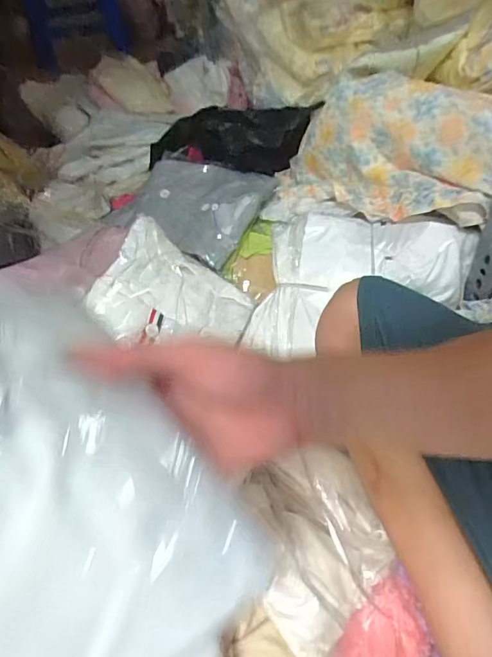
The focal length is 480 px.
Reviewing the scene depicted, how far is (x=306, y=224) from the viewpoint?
61.8 cm

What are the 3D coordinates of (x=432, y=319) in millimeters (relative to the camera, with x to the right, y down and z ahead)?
(186, -9, 478)

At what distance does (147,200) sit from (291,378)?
605mm

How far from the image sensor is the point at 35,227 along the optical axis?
777 mm

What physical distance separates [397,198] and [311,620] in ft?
1.570

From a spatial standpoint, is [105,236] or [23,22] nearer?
[105,236]

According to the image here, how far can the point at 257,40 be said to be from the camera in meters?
1.035

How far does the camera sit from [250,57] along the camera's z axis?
1.070 meters

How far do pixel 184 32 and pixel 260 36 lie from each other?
0.518m

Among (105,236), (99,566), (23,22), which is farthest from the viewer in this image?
(23,22)

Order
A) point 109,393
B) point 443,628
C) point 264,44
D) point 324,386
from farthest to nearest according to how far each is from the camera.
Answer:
point 264,44 > point 443,628 > point 324,386 > point 109,393

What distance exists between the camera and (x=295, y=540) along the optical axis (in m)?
0.468

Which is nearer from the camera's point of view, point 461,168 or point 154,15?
point 461,168

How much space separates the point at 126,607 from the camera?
173mm

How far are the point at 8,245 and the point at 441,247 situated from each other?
0.560m

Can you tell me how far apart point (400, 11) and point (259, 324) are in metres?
0.708

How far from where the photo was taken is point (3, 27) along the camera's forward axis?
1465 mm

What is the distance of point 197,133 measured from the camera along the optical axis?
84.3cm

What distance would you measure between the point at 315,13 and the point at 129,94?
17.62 inches

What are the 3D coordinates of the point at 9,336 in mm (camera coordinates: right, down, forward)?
(-107, 4, 217)

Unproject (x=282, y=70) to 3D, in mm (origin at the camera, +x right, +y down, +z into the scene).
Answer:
(74, -528, 984)

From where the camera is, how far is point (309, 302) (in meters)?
0.591

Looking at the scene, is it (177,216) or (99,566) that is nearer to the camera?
(99,566)
